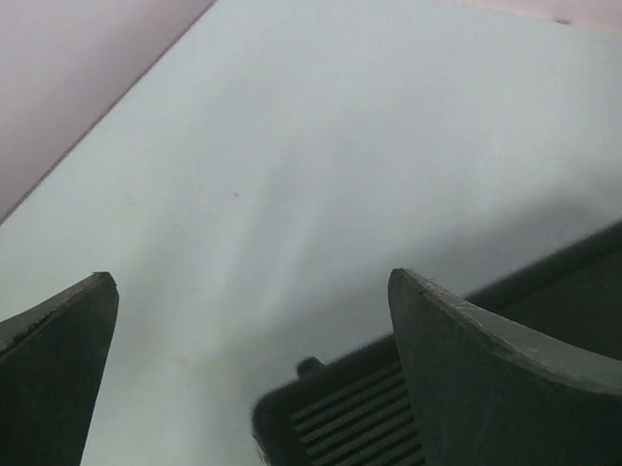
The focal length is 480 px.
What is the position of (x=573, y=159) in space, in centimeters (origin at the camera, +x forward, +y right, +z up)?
(39.7, 20.2, 5.7)

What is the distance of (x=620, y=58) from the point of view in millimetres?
484

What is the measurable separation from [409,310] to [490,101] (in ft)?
1.166

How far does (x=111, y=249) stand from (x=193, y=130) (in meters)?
0.127

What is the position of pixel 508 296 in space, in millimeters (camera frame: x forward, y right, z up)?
(273, 105, -34)

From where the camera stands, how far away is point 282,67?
1.466 feet

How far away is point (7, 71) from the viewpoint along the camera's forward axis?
32.3 centimetres

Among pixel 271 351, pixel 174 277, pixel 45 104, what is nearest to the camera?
pixel 271 351

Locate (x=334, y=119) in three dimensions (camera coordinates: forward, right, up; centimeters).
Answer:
(40.9, 1.9, 9.6)

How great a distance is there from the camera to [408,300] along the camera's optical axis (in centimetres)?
13.3

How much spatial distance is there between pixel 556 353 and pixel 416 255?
9.73 inches

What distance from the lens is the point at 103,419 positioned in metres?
0.255

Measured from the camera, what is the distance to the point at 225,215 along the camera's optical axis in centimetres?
34.2

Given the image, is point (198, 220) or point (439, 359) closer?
point (439, 359)

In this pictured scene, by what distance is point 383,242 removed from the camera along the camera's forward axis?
0.339 m

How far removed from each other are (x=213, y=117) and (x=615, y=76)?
367 mm

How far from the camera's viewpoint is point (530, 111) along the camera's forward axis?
42.9 cm

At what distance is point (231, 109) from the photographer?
410 mm

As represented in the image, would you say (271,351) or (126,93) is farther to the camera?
(126,93)

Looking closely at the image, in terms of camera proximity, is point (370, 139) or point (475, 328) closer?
point (475, 328)

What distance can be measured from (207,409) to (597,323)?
20.7 centimetres

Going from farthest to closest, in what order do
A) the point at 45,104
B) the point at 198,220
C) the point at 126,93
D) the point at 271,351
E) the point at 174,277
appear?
the point at 126,93 > the point at 45,104 > the point at 198,220 > the point at 174,277 > the point at 271,351

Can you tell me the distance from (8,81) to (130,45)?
5.53 inches
